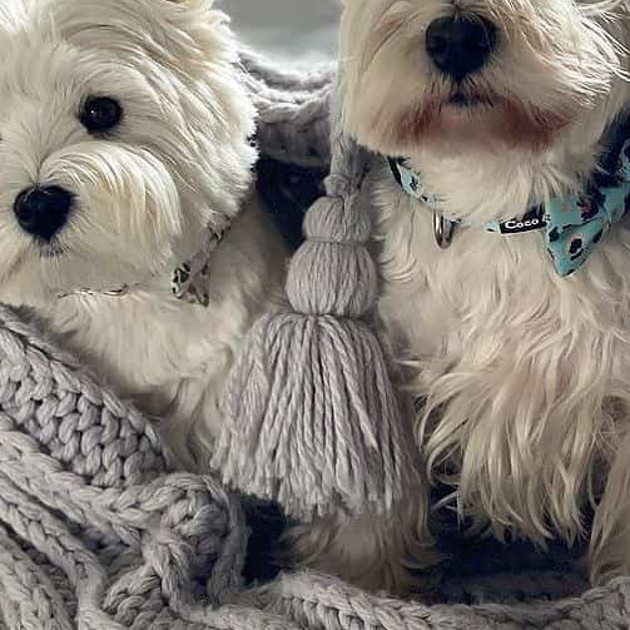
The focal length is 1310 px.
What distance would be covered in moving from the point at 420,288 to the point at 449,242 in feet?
0.16

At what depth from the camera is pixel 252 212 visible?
44.3 inches

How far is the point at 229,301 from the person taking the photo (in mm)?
1090

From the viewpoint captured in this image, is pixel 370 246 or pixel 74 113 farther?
pixel 370 246

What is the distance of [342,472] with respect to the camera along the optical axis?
1035 mm

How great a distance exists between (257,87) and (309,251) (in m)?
0.18

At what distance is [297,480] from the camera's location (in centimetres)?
105

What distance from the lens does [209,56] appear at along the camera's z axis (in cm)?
102

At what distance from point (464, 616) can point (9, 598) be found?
37 centimetres

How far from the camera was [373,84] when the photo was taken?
0.92 meters

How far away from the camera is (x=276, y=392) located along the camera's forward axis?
1032mm

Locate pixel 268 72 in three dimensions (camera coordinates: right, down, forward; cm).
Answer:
(-4, -22, 118)

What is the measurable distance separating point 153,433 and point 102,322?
101 mm

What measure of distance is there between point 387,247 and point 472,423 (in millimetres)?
163

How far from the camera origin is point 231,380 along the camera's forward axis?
1068 millimetres

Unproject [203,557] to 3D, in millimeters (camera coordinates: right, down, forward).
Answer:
(-90, 196, 1066)

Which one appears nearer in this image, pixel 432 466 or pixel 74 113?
pixel 74 113

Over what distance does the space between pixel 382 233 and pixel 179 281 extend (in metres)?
0.18

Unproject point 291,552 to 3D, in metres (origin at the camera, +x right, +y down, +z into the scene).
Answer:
(-0.02, 0.21, 1.16)

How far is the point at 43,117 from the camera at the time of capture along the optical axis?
930mm
